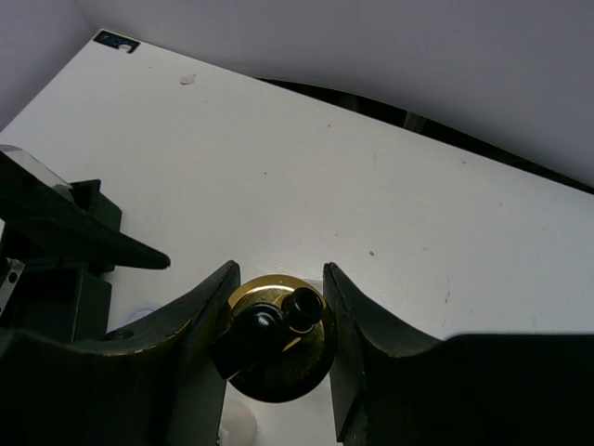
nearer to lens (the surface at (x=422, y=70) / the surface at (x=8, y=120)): the surface at (x=422, y=70)
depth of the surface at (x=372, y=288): 48.5cm
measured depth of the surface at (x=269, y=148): 59.4cm
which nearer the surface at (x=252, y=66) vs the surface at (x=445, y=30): the surface at (x=445, y=30)
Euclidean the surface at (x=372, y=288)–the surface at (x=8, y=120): 75.8cm
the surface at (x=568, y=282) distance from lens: 46.4cm
